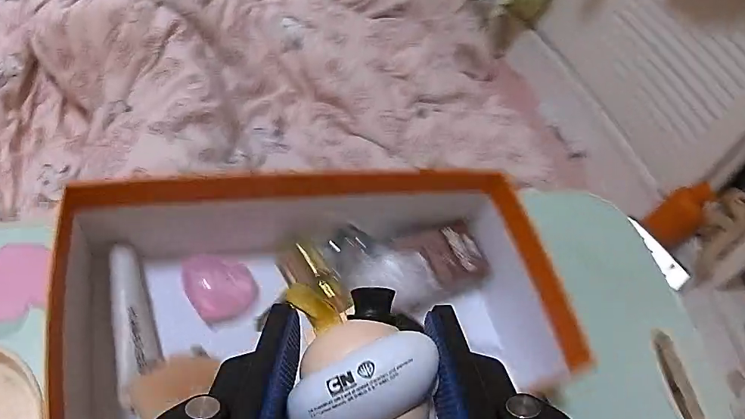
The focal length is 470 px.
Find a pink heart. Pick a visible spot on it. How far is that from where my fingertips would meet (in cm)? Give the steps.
Where the fingertips would meet: at (357, 323), depth ≈ 13.1 cm
Pink heart: at (218, 290), depth ≈ 23.8 cm
Forward = object depth - fingertip depth = 23.8 - 13.1 = 10.7 cm
Right of the fingertips ≈ -7.4 cm
Down from the fingertips ≈ 1.2 cm
Distance = sqrt(forward^2 + right^2 + down^2) = sqrt(10.7^2 + (-7.4)^2 + 1.2^2) = 13.1 cm
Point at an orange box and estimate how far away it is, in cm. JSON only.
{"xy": [541, 279], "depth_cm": 23.7}
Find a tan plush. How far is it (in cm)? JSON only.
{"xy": [171, 377], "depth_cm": 18.7}
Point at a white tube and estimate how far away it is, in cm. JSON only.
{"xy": [133, 302], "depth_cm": 21.5}
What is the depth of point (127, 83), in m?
0.484
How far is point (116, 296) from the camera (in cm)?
21.2
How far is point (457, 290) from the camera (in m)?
0.275
